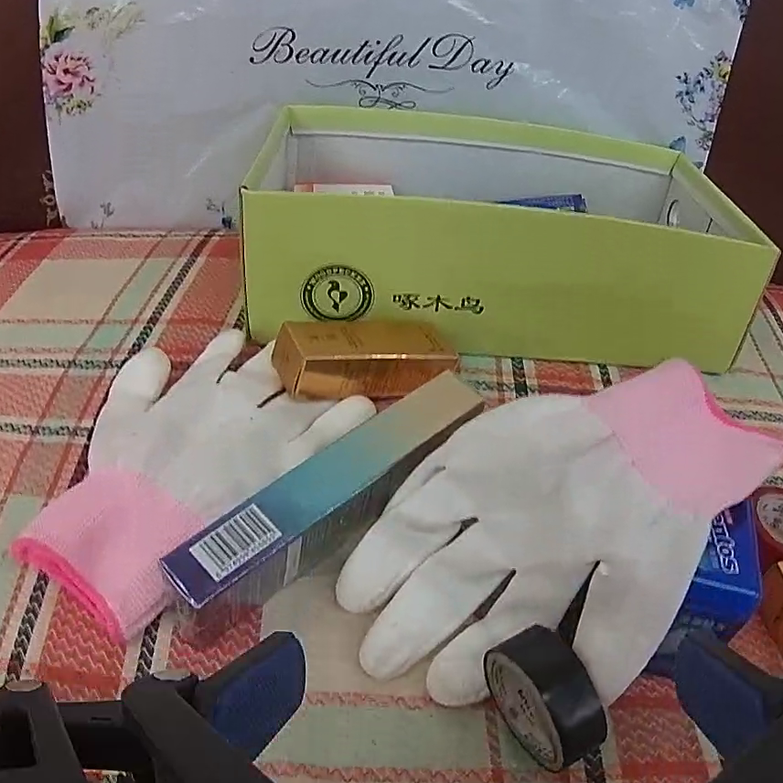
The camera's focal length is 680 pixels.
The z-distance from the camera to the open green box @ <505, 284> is 33.1 centimetres.
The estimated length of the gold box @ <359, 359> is 8.8 centimetres.
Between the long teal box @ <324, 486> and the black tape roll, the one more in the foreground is the black tape roll.
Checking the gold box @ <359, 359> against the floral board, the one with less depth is the gold box.
